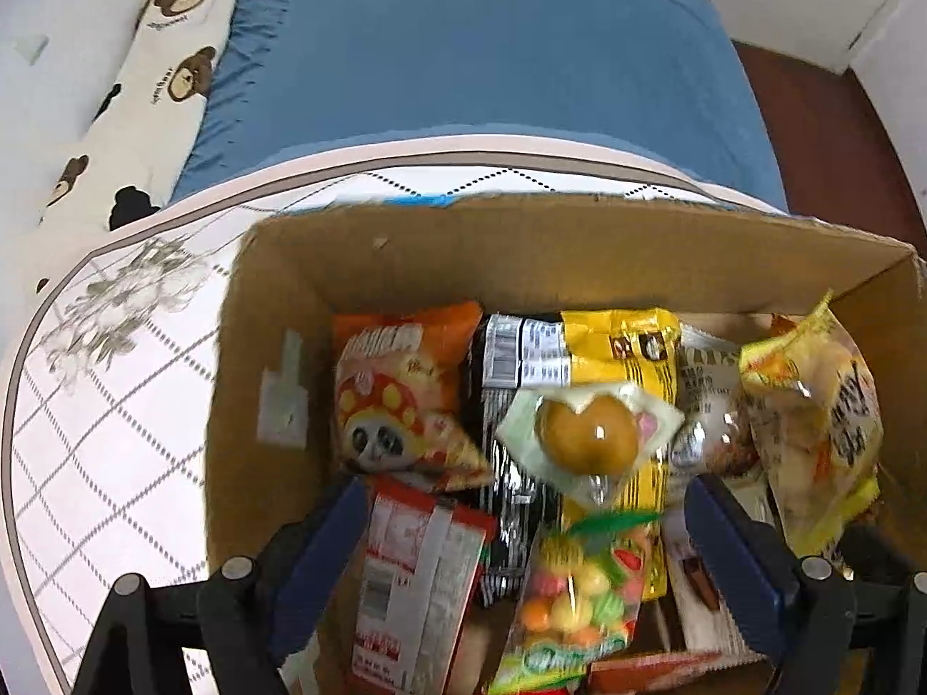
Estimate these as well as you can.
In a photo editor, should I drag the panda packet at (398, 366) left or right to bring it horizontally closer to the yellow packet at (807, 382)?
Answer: right
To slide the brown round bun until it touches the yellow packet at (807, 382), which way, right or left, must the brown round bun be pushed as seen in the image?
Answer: right
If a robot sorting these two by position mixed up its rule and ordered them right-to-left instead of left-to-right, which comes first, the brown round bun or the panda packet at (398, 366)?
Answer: the brown round bun
